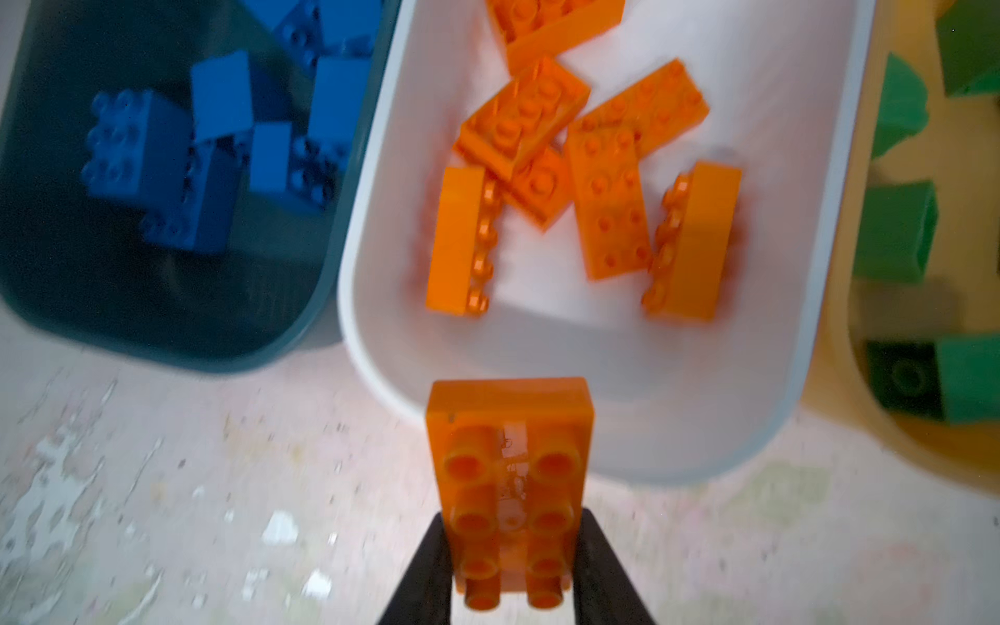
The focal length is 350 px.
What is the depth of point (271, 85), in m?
0.19
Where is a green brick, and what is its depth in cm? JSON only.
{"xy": [901, 209], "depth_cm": 14.8}
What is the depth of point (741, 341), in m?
0.14
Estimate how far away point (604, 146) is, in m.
0.17
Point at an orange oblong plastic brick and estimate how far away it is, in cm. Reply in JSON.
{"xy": [508, 430], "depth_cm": 6.8}
